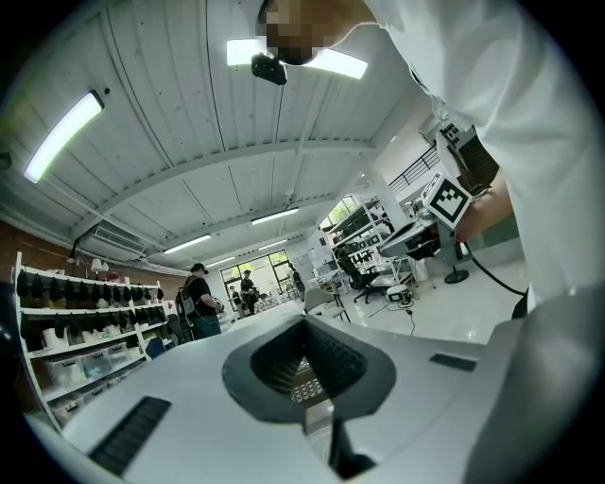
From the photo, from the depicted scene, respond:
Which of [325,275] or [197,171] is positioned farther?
[325,275]

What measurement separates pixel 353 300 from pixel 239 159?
3.56 meters

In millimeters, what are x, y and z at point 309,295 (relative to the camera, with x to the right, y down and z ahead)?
(128, 800, 2127)

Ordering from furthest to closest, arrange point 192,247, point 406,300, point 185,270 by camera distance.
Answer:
point 185,270, point 192,247, point 406,300

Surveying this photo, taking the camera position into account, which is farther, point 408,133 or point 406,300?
point 408,133

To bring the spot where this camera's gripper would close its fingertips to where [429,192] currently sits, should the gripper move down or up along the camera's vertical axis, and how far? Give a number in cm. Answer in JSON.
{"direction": "up", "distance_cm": 14.0}

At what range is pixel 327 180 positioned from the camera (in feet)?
11.29

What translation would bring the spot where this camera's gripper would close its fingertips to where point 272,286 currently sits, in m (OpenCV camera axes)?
(-1.070, 1.561, 5.031)

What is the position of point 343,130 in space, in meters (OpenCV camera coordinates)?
(0.728, -1.943, 2.031)

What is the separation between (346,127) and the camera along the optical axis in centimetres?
195.5

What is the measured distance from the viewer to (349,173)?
3.36 metres

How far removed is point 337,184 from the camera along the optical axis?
12.762ft

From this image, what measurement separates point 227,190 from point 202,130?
125.9 cm

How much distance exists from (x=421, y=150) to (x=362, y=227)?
256.93 inches

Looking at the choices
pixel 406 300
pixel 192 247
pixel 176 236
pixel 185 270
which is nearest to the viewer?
pixel 406 300

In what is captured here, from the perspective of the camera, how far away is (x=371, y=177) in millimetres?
2843

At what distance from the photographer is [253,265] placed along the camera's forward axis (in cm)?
522.3

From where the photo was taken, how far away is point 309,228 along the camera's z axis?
5170 millimetres

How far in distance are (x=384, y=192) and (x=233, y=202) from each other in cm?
327.0

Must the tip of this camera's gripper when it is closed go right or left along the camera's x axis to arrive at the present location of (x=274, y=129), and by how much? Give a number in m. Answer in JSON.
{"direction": "left", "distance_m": 0.375}

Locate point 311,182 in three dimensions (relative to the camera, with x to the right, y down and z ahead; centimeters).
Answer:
(25.0, -149.3, 334.1)

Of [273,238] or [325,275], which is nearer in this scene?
[325,275]

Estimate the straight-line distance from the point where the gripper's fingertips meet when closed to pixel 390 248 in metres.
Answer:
0.23

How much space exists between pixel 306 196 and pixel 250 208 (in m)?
1.56

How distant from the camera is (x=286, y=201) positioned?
3745 mm

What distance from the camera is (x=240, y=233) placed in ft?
14.43

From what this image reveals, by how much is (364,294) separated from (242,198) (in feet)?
11.03
